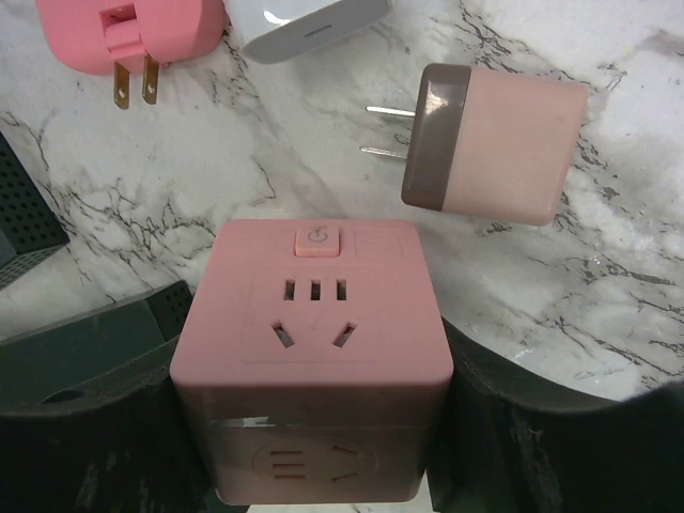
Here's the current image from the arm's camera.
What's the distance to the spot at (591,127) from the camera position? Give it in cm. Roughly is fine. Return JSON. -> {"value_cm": 13}
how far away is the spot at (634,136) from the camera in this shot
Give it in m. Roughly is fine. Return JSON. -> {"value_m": 0.13}
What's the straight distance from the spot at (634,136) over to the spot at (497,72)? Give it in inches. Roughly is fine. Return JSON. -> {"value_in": 2}
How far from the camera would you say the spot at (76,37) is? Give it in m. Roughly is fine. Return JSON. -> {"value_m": 0.15}
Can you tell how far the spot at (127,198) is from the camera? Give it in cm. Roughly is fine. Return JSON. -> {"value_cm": 18}
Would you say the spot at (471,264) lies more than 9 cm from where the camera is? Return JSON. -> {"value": true}
